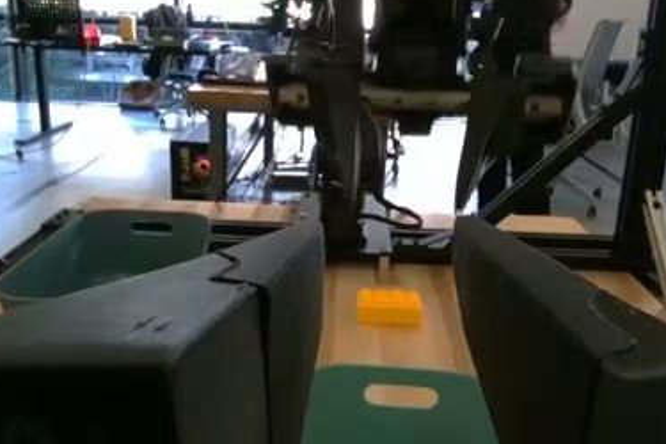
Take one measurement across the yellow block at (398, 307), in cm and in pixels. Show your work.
Actual size ~ 6.5 cm
Edge pixels: (357, 307), (421, 307)
Size in the image = 421 - 357 = 64 px
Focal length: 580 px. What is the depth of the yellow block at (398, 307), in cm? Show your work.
Distance from the camera = focal length * actual size / size in the image = 580 * 6.5 / 64 = 58.9 cm
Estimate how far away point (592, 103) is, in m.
3.249
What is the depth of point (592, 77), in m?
3.202
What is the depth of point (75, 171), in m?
3.331
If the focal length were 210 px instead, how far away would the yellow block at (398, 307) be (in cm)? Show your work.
Distance from the camera = focal length * actual size / size in the image = 210 * 6.5 / 64 = 21.3 cm
